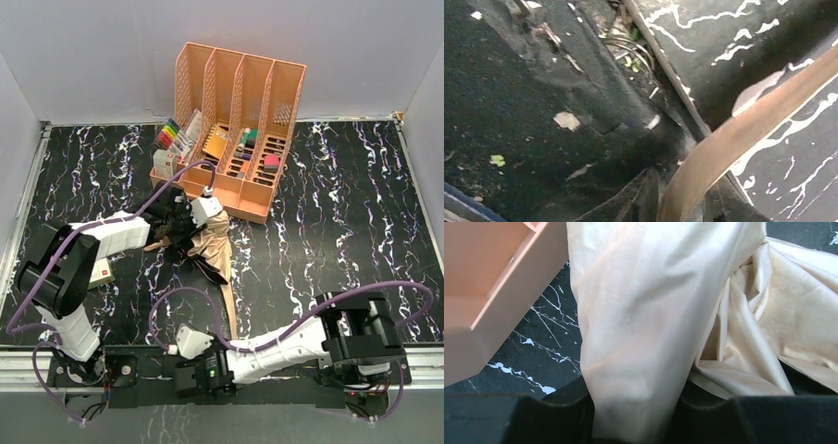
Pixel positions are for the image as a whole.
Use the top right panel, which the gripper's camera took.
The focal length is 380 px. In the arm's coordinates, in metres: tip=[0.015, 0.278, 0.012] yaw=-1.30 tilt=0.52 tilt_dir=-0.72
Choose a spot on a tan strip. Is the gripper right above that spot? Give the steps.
Tan strip: pixel (799, 85)
Spot straight below the gripper: (678, 177)
Gap right in the picture ≈ 0.048 m
Gap up in the picture ≈ 0.032 m
Picture right, in the arm's axes = (cos(yaw), sin(yaw)) = (cos(-1.30), sin(-1.30)) = (0.267, -0.964)
Picture up, in the arm's axes = (-sin(yaw), cos(yaw)) = (0.964, 0.267)
Move = gap right × picture right + gap up × picture up = 0.048 × (0.267, -0.964) + 0.032 × (0.964, 0.267) = (0.044, -0.038) m
New position = tip + move = (0.015, 0.278) + (0.044, -0.038) = (0.059, 0.240) m
Length of the move = √(0.044² + (-0.038)²) = 0.058 m
Lined up (within 0.02 m)? 0.058 ≥ 0.02, so no
